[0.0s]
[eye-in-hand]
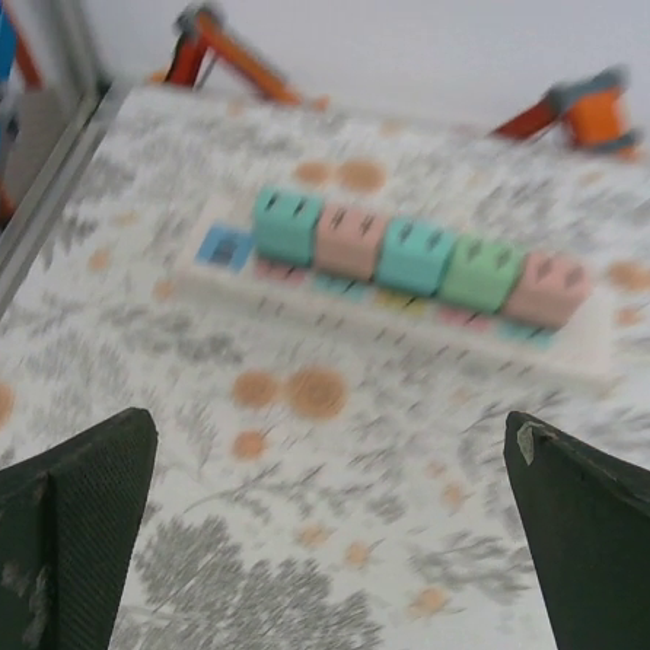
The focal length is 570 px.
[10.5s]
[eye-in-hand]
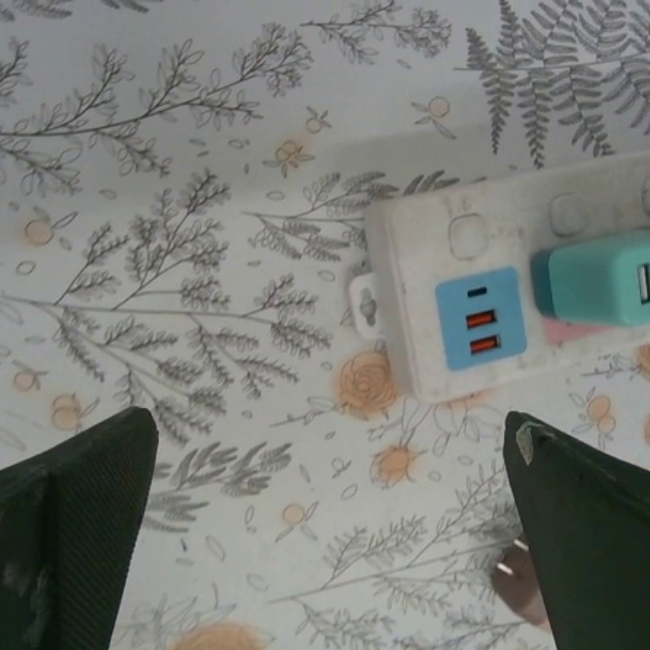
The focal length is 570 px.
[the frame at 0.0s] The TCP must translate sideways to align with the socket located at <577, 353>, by 7 inches to the right.
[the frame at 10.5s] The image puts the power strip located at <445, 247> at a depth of 8 inches.
